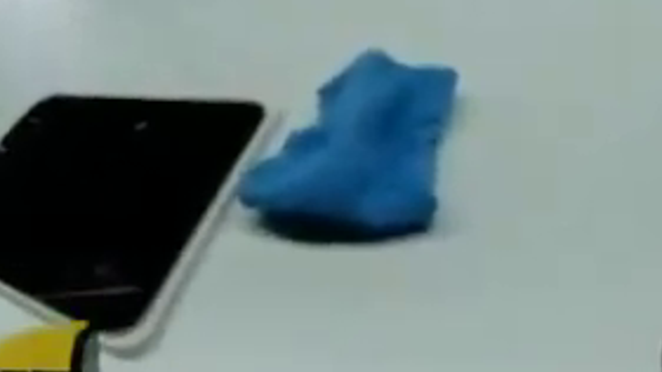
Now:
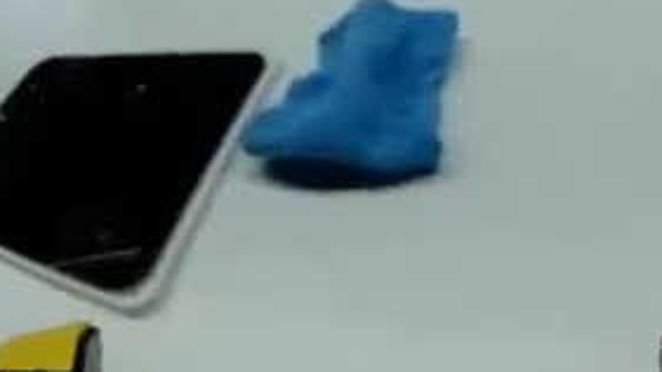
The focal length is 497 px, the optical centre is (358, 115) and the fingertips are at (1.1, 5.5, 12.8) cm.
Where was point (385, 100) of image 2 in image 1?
[380, 156]
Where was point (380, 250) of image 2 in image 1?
[373, 304]
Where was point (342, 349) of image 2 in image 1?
out of view
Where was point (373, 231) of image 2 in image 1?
[367, 284]
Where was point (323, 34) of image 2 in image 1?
[323, 87]
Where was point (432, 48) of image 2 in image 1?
[429, 106]
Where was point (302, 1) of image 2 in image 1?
[303, 50]
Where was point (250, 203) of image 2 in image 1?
[246, 254]
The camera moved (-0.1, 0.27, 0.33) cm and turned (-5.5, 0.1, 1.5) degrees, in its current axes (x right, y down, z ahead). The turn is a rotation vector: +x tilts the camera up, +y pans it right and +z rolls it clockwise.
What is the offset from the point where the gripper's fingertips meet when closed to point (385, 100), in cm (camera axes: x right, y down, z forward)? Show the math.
Match in image 1: (380, 156)
Lens distortion: small
With the camera's turn undone = (380, 156) rotated by (5.5, -0.1, -1.5) degrees = (379, 108)
Shift in y = 108 - 100 = 8 px, too small to triangulate
Depth by eye ~ 21.3 cm
Right of the camera = (x - centre x) * depth / focal length = (385 - 358) * 21.3 / 497 = 1.2 cm
Down from the camera = (y - centre y) * depth / focal length = (100 - 115) * 21.3 / 497 = -0.6 cm
From the fingertips = (right, down, depth) - fingertips = (1.2, -0.6, 21.3) - (1.1, 5.5, 12.8) = (0.1, -6.1, 8.5) cm
Would the fingertips close on that exact spot? no
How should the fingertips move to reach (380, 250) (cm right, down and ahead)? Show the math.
Match in image 1: (373, 304)
Lens distortion: small
With the camera's turn undone = (373, 304) rotated by (5.5, -0.1, -1.5) degrees = (376, 251)
Shift in x = 376 - 380 = -4 px, too small to triangulate
Depth by eye ~ 18.3 cm
Right of the camera = (x - centre x) * depth / focal length = (380 - 358) * 18.3 / 497 = 0.8 cm
Down from the camera = (y - centre y) * depth / focal length = (250 - 115) * 18.3 / 497 = 5.0 cm
From the fingertips = (right, down, depth) - fingertips = (0.8, 5.0, 18.3) - (1.1, 5.5, 12.8) = (-0.3, -0.5, 5.5) cm
Would the fingertips close on that exact spot? no
